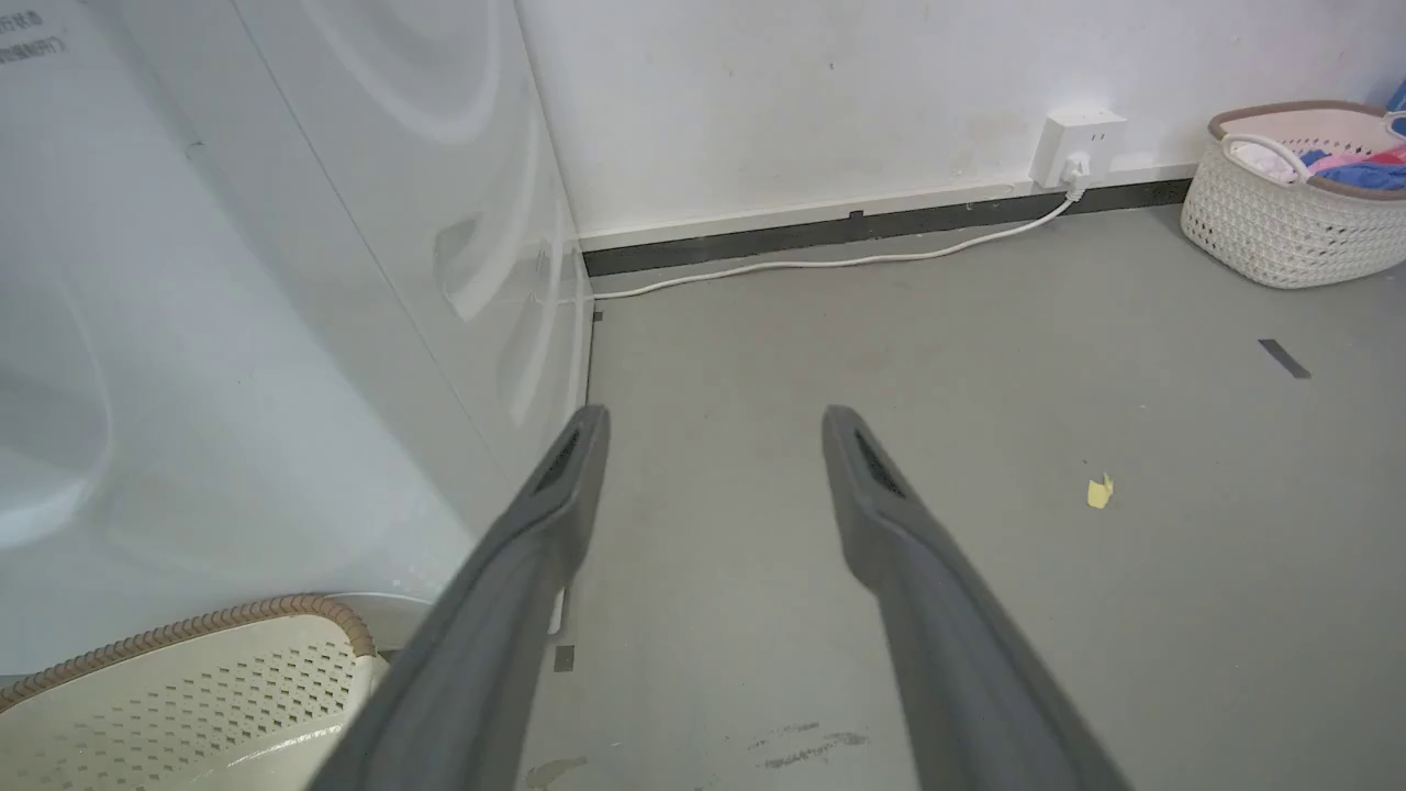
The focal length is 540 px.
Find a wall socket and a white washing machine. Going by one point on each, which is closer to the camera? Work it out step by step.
Wall socket: pixel (1077, 133), depth ~ 69.7 cm
White washing machine: pixel (294, 292), depth ~ 18.9 cm
Comparison: 18.9 < 69.7
Answer: white washing machine
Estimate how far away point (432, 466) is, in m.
0.27
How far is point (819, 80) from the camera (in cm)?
64.5
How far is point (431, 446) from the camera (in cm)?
26.6
